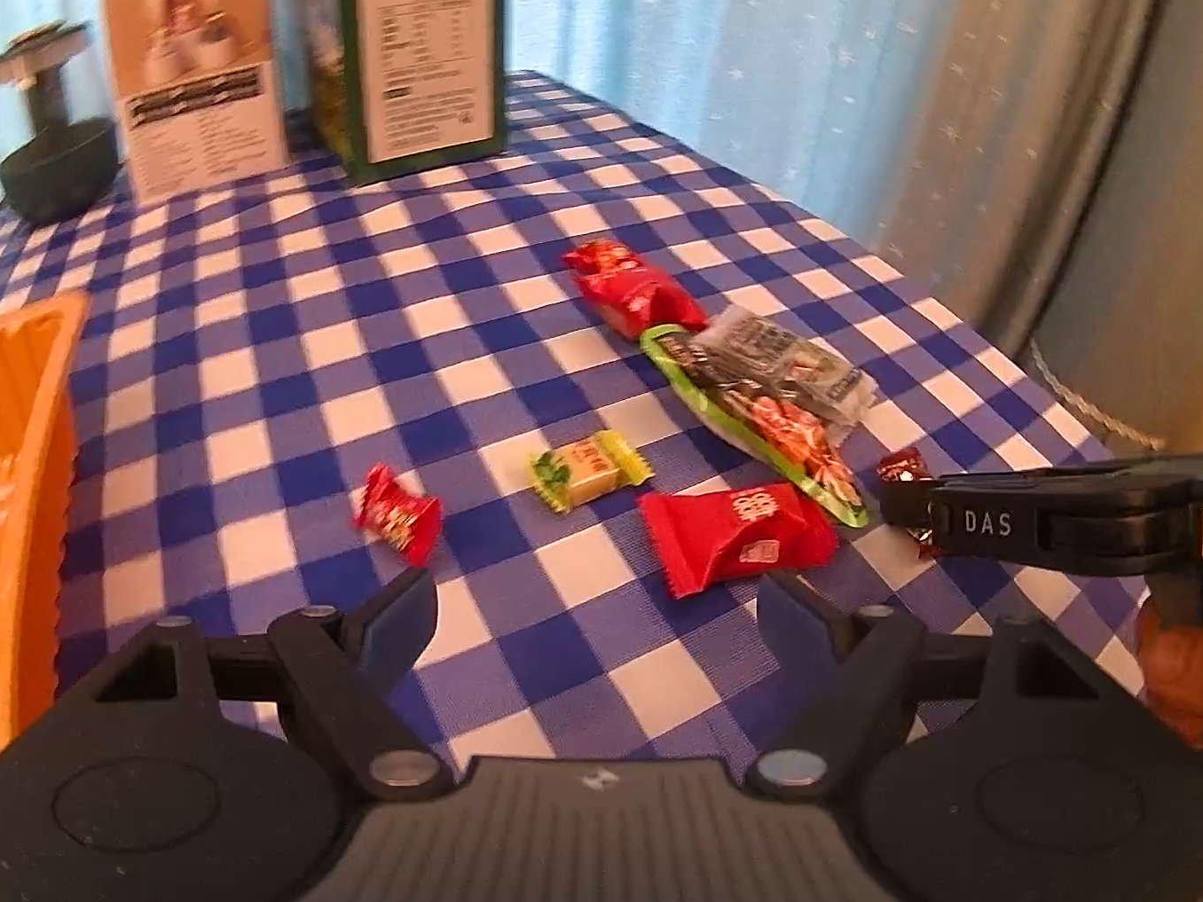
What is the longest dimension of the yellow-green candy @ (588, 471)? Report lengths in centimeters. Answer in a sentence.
Based on the photo, the length of the yellow-green candy @ (588, 471) is estimated at 4.4 cm.

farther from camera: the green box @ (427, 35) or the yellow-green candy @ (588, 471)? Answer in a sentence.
Between the green box @ (427, 35) and the yellow-green candy @ (588, 471), the object deeper in the scene is the green box.

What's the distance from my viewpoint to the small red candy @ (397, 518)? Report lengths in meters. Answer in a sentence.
In camera coordinates, the small red candy @ (397, 518) has a depth of 0.221 m.

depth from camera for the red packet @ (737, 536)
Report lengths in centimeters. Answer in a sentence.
In camera coordinates, the red packet @ (737, 536) has a depth of 21.8 cm.

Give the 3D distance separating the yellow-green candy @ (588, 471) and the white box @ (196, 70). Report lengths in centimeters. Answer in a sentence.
In the real scene, the yellow-green candy @ (588, 471) and the white box @ (196, 70) are separated by 42.7 cm, point to point.

